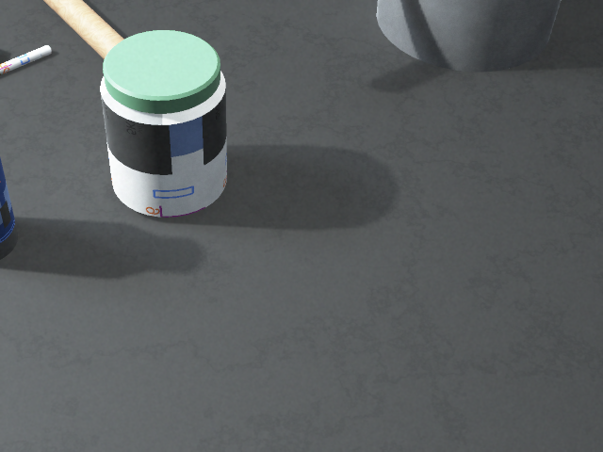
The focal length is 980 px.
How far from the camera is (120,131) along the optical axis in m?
0.673

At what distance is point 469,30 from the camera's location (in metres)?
0.841

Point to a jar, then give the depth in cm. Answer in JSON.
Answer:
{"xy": [165, 122], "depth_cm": 65.8}

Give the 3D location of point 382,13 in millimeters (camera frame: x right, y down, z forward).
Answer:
(74, -196, 901)

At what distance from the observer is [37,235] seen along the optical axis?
709 mm

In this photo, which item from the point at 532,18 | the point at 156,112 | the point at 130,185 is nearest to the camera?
the point at 156,112

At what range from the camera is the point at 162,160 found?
0.680m

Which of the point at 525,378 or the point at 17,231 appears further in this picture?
the point at 17,231

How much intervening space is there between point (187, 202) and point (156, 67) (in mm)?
103

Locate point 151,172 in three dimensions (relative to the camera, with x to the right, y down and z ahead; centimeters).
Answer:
(-10.6, -3.7, 68.9)

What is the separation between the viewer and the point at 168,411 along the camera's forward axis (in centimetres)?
60.9

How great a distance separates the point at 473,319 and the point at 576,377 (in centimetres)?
7.7

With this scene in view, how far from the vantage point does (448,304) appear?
26.78 inches

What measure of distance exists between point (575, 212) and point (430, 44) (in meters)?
0.211

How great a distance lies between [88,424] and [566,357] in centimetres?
31.4

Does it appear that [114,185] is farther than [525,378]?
Yes

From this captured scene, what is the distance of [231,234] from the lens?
2.358 feet

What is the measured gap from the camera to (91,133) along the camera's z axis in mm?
791
